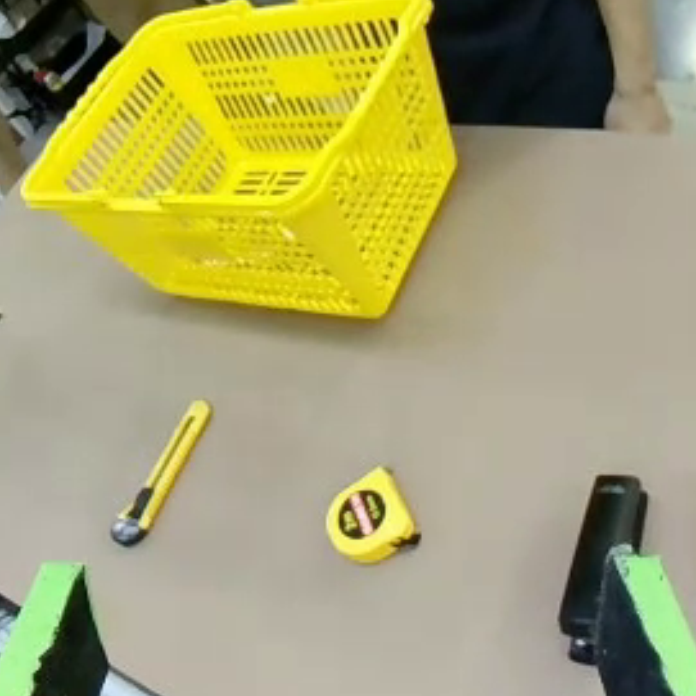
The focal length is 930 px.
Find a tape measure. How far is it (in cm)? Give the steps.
Pixel: (371, 527)
Edges: (330, 539), (404, 502)
Size in pixels = sqrt((404 - 330)**2 + (539 - 502)**2) = 83 px
Actual size ~ 6.0 cm
Distance = focal length * actual size / size in pixels = 930 * 6.0 / 83 = 67.2 cm
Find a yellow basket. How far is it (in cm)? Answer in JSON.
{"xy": [255, 155], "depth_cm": 101.0}
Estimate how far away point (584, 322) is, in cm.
70.1
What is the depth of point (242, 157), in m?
1.012
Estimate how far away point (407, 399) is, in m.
0.732
